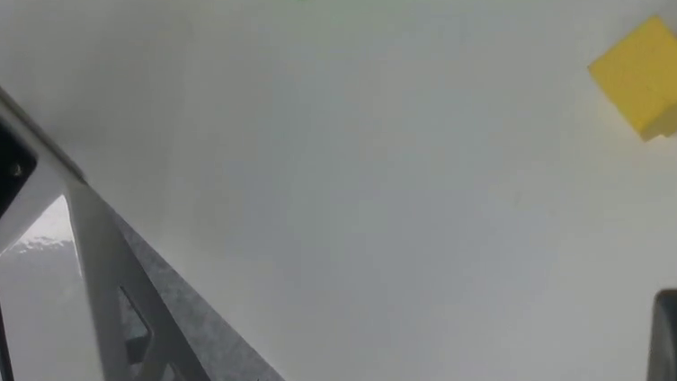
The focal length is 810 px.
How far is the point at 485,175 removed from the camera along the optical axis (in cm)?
36.7

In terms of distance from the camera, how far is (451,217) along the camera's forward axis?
0.373 m

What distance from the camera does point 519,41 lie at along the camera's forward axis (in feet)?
1.215

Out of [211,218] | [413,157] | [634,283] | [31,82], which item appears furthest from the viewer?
[31,82]

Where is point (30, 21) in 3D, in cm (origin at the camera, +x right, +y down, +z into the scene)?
(-18.9, -10.5, 53.2)

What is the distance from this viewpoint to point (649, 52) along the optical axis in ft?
1.000

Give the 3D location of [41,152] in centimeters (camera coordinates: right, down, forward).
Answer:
(-16.8, -2.3, 49.6)

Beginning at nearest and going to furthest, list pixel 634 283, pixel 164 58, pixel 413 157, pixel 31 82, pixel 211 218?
1. pixel 634 283
2. pixel 413 157
3. pixel 211 218
4. pixel 164 58
5. pixel 31 82

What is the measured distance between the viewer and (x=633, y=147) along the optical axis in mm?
336

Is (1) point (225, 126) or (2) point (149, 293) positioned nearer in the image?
(1) point (225, 126)

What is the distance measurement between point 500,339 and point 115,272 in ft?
0.849

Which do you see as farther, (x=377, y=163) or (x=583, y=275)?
(x=377, y=163)

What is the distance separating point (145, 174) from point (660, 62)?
285 mm

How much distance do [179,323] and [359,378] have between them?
23.1cm

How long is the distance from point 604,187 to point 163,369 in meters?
0.341

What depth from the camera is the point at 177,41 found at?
472 mm

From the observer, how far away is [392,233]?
0.387 m

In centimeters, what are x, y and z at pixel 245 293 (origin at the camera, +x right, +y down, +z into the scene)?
(-4.6, 5.1, 42.1)

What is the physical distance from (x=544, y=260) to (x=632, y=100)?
0.269 ft

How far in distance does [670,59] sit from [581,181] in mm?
69

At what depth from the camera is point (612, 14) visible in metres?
0.350

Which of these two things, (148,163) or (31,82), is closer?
(148,163)

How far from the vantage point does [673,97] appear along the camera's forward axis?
0.978ft
